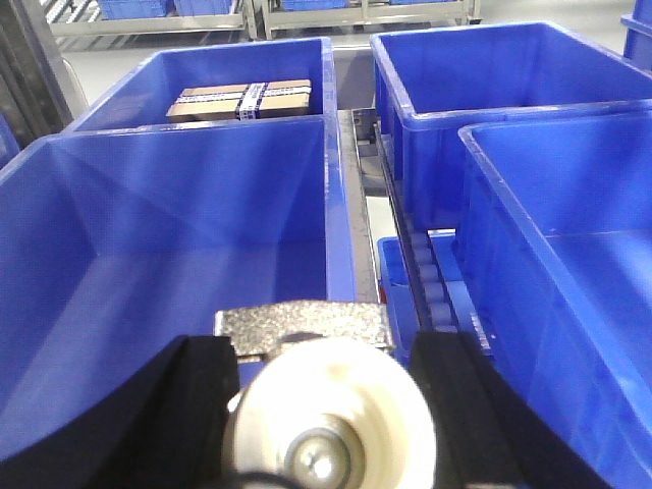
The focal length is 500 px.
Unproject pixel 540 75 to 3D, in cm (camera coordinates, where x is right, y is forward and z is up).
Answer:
(41.6, 94.6, 26.8)

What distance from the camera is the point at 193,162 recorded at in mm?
592

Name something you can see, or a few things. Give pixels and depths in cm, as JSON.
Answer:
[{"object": "cream-faced valve", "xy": [331, 439], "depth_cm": 9.5}]

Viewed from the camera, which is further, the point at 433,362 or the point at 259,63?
the point at 259,63

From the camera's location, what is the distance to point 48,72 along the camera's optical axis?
0.78m

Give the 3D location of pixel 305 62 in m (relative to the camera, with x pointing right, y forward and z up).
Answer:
(-0.019, 0.979, 0.305)

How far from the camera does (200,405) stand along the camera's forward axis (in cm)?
9.1

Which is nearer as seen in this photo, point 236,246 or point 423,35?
point 236,246

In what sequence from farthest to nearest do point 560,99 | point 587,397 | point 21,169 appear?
point 560,99 → point 21,169 → point 587,397

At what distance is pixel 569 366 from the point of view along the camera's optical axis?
31.2 cm

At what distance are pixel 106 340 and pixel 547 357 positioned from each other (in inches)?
16.31

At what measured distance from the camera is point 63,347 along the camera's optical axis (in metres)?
0.52

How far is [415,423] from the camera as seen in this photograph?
0.09 metres

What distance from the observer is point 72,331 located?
0.54m

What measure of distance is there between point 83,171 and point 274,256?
0.798 ft

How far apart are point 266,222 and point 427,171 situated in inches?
8.08

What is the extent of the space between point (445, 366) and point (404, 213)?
1.986 feet

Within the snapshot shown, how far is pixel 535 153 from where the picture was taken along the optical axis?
55.9 centimetres
